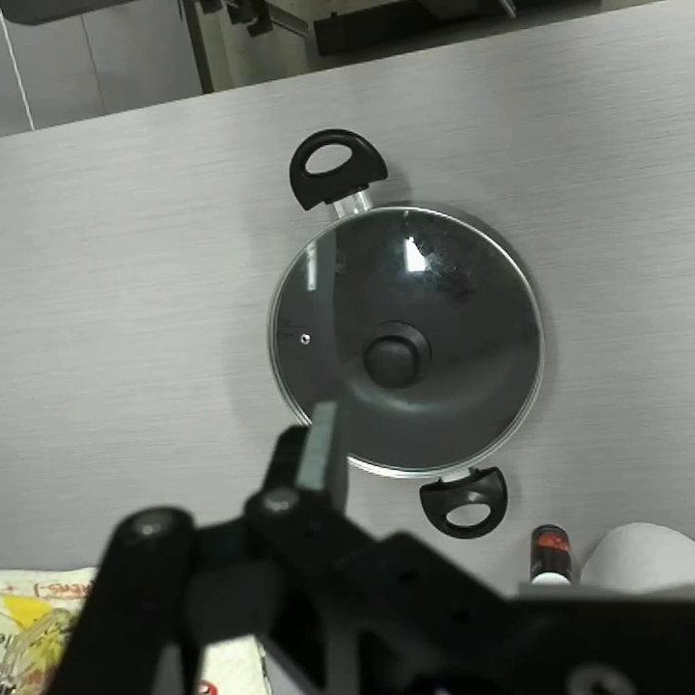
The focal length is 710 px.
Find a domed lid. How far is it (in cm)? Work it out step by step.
Location: (420, 298)
Edges: (303, 249), (518, 425)
Size in the image = √((518 − 303)² + (425 − 249)²) = 278 px
Real size ≈ 24.8 cm
Distance from the camera = focal length × real size / size in the image = 710 × 24.8 / 278 = 63.3 cm
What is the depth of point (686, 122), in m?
0.627
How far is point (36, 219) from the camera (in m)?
0.790
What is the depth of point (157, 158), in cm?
73.9
